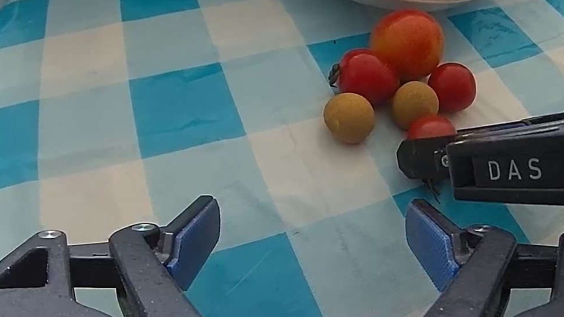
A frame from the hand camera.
### To grasp the little yellow-green fruit at column 347, row 114, what opening width is needed? A rough figure will do.
It's about 1 inch across.

### Does the big orange-red fruit at column 408, row 38 fit in 1 inch of space side to side?
No

### Depth to the blue-and-white checked cloth, please. A rough figure will do.
10 inches from the camera.

